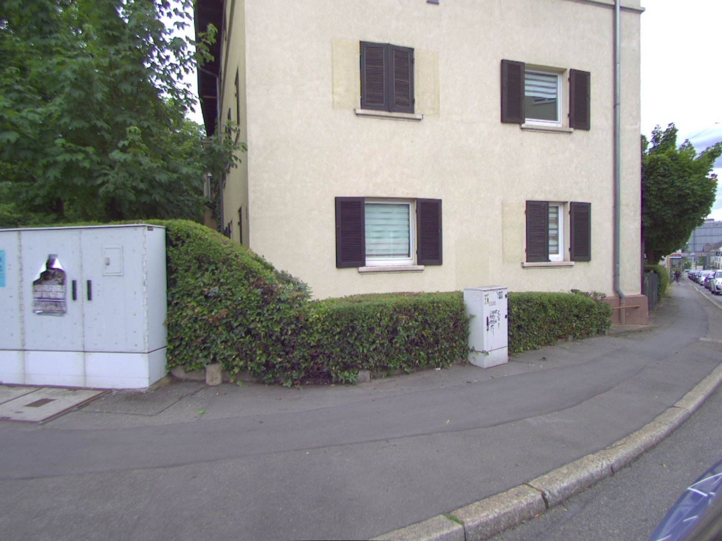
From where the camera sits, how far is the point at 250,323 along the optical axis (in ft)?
15.7

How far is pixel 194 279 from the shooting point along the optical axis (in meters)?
4.86

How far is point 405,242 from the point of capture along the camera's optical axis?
9247mm

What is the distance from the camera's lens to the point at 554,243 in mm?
10503

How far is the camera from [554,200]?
1040cm

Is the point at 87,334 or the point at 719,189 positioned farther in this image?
the point at 719,189

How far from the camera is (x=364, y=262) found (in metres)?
8.64

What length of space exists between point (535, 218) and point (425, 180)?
9.03 feet

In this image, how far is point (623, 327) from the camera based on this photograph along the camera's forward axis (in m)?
9.81

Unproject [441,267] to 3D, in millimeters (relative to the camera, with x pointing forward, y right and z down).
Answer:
(9274, 1658, -62)

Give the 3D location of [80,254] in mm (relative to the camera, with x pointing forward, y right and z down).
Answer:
(4715, -3037, -162)

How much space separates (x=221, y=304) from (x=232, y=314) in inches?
6.1

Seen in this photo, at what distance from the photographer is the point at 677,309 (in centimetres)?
1542

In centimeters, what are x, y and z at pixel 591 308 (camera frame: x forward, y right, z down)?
(876, 438, 69)

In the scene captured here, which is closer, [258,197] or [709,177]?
[258,197]

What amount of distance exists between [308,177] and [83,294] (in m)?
4.54

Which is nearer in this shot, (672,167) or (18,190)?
(18,190)

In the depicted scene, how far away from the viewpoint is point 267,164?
8035 mm

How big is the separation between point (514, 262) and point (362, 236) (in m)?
3.59

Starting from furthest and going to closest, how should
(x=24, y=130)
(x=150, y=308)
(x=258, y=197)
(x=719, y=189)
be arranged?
(x=719, y=189), (x=258, y=197), (x=24, y=130), (x=150, y=308)

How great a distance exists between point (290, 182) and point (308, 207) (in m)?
0.54

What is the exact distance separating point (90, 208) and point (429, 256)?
19.7 feet

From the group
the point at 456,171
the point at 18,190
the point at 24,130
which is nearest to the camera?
the point at 24,130
